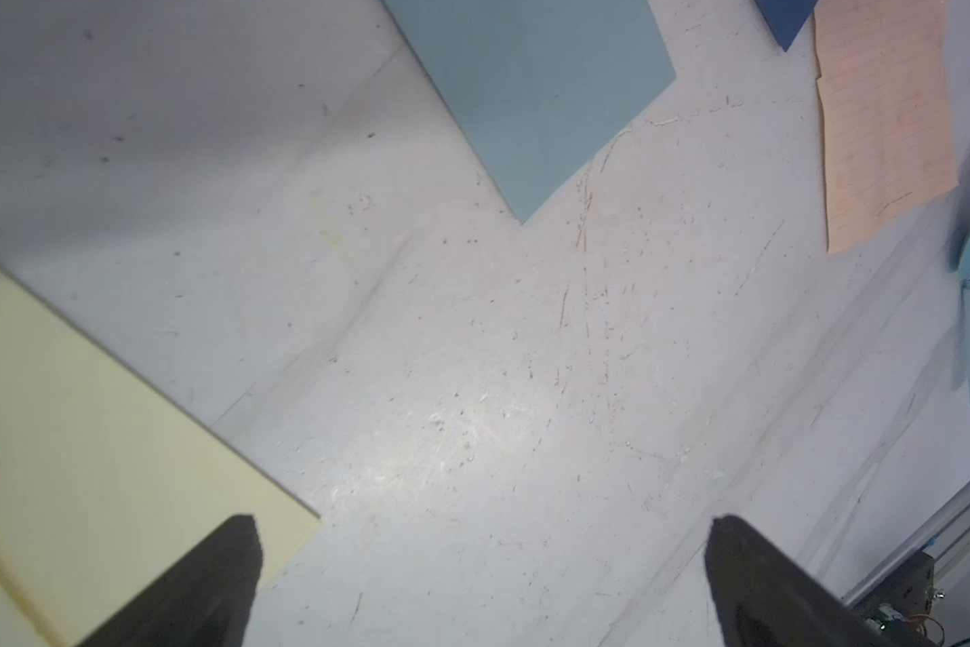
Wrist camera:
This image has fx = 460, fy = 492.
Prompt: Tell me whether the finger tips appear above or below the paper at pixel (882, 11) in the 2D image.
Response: Below.

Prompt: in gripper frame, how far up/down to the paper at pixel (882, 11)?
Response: 10.2 cm up.

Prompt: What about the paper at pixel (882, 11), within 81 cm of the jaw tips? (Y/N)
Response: Y.

